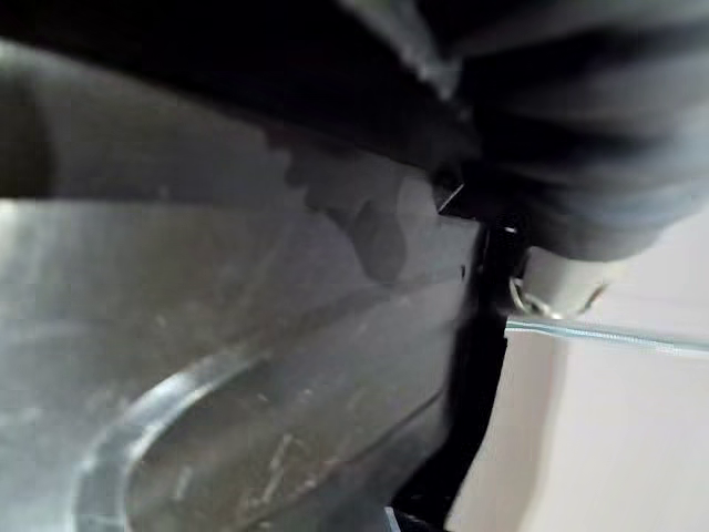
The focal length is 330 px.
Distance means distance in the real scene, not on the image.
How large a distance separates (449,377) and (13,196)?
159mm

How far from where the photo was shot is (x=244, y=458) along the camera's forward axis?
96 millimetres

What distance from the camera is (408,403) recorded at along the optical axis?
13.8 centimetres

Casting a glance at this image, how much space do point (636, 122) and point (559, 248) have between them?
5.3cm

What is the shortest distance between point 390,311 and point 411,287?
14mm

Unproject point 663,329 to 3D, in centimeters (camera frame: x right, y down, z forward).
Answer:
(52.2, 9.8, 57.5)

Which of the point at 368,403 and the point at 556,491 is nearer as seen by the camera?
the point at 368,403

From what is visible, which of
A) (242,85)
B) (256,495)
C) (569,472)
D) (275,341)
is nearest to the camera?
(242,85)

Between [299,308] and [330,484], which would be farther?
[330,484]

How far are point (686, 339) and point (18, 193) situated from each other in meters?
0.81

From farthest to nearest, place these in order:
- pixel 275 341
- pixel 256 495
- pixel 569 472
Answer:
pixel 569 472, pixel 256 495, pixel 275 341

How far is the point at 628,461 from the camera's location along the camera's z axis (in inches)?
25.19

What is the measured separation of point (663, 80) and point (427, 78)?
48 millimetres

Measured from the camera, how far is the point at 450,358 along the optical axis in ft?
0.52

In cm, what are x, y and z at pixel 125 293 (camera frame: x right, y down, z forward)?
(-3.9, 0.3, 5.5)

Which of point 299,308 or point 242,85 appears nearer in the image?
point 242,85

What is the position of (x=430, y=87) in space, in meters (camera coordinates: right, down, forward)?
(0.015, -0.041, 0.073)

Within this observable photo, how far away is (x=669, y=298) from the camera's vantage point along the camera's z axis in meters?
0.56

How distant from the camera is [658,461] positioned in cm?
62.6

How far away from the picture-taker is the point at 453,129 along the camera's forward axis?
89 mm

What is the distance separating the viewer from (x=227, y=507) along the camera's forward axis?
9.8cm

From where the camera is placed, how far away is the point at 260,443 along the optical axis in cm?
9.1
